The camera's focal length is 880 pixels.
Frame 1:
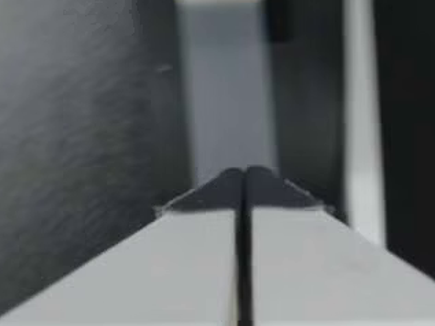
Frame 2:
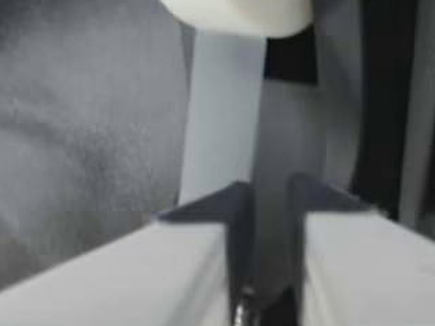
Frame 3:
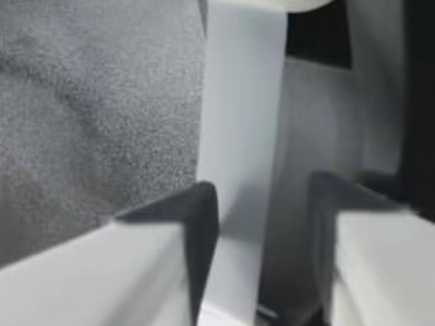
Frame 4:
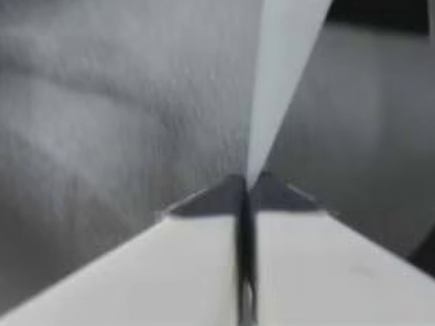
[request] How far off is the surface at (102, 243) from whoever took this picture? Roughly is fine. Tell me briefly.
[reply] Roughly 0.35 metres from the viewpoint.
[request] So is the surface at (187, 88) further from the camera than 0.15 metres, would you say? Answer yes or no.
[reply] yes
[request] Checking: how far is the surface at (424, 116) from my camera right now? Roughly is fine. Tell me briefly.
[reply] Around 0.17 metres.
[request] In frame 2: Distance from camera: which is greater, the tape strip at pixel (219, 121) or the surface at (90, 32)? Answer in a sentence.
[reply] The surface at (90, 32) is more distant.
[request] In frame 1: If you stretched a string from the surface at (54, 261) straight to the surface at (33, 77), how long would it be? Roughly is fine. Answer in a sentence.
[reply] My estimate is 0.06 metres.
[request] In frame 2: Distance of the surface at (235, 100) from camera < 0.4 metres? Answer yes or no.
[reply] yes
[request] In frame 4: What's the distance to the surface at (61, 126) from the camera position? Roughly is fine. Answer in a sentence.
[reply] It's 0.34 metres away.
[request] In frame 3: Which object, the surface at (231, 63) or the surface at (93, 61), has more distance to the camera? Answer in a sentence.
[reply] The surface at (93, 61) is further away.
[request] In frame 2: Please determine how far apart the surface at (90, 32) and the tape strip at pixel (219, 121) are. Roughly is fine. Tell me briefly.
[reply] approx 0.12 metres
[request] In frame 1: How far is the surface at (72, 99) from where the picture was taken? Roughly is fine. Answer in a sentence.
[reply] It's about 0.27 metres away.
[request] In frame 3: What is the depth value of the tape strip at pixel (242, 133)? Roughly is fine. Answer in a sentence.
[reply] It's about 0.16 metres away.
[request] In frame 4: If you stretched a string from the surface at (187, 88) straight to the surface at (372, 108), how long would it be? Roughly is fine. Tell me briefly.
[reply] Around 0.12 metres.
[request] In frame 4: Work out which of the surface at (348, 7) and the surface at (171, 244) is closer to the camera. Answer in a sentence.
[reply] The surface at (171, 244) is nearer the lens.
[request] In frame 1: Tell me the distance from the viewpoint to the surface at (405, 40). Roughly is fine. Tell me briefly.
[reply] Depth: 0.26 metres.
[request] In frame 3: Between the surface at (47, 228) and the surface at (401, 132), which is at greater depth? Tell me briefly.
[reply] Farther: the surface at (47, 228)
